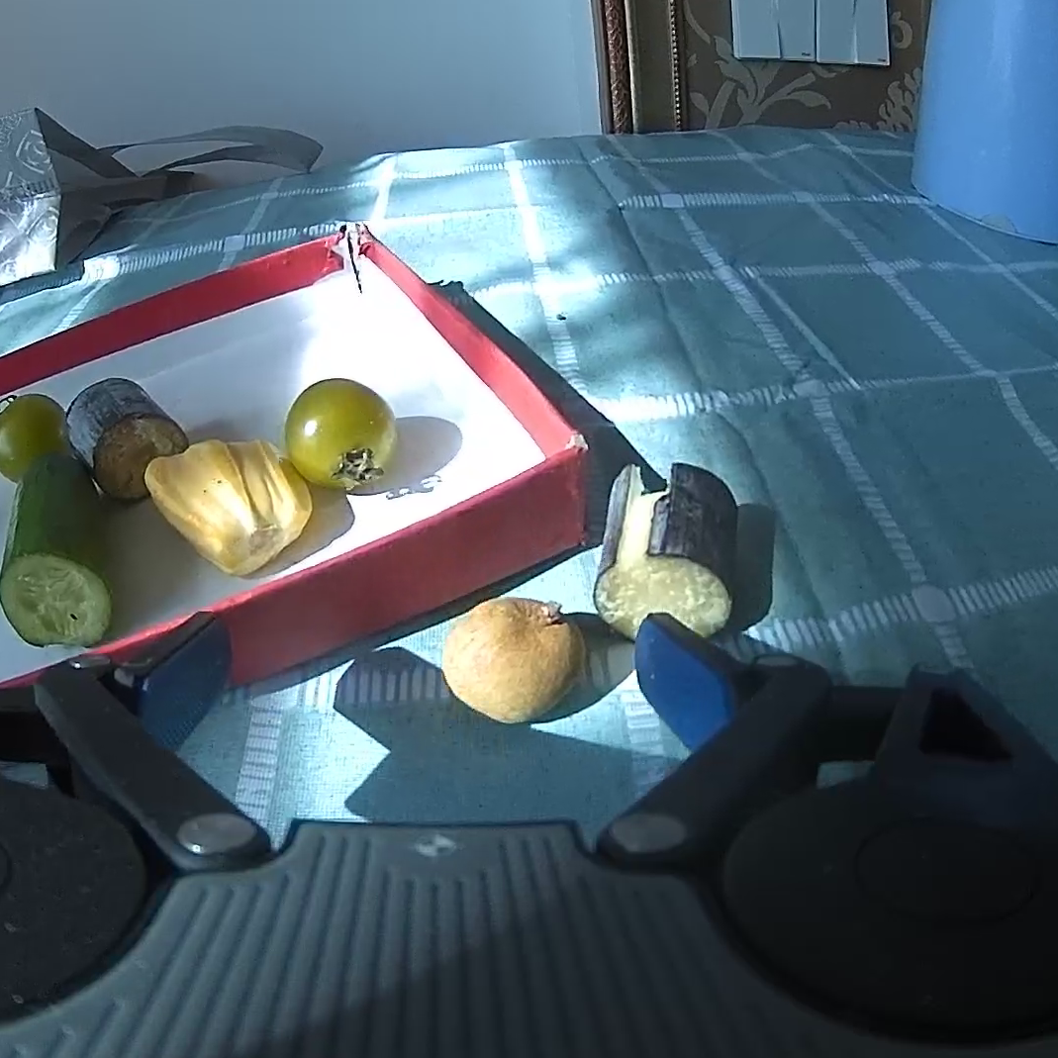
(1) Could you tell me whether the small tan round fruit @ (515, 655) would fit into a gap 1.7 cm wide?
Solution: no
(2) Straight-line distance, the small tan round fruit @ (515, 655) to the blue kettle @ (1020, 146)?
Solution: 45.4 cm
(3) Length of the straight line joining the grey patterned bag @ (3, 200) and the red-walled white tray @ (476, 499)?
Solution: 44.7 cm
